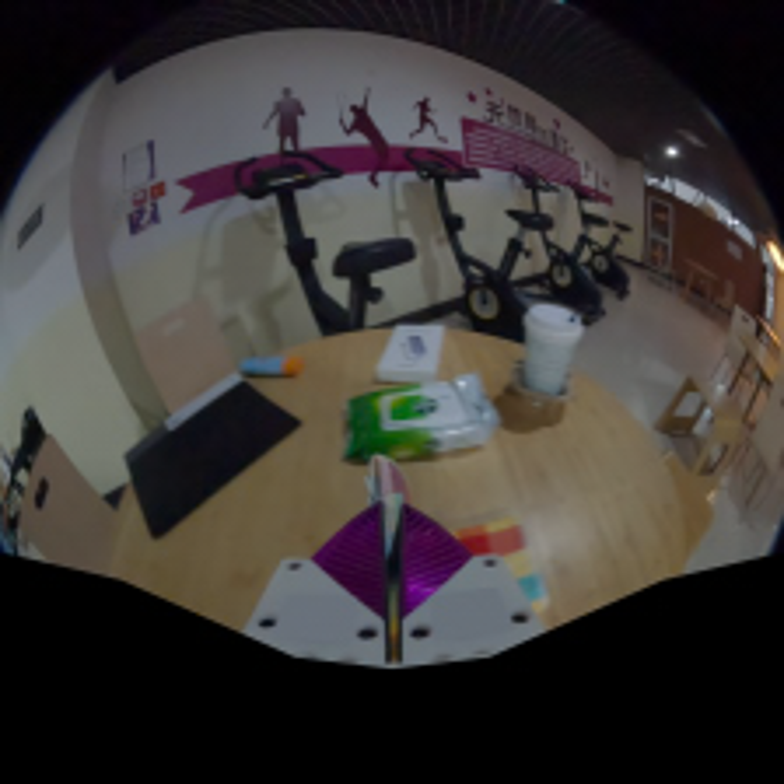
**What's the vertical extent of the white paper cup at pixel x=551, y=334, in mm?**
about 153 mm

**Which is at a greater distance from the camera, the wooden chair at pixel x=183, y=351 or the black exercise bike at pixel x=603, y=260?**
the black exercise bike

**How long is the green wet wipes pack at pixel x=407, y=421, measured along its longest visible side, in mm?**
about 207 mm

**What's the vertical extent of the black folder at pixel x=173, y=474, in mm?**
about 17 mm

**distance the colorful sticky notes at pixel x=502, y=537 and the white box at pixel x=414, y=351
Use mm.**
about 389 mm

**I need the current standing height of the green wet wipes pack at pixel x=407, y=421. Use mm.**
about 46 mm

